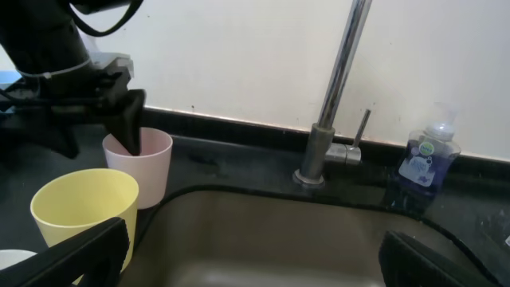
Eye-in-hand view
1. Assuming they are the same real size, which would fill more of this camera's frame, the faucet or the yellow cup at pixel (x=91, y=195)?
the yellow cup
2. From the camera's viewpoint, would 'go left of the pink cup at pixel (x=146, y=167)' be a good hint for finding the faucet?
no
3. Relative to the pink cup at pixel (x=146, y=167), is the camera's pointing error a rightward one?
yes
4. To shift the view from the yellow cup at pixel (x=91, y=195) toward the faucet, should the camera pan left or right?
right
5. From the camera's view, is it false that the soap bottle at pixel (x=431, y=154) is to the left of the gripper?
yes
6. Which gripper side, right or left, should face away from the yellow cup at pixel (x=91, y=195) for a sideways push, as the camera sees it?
right
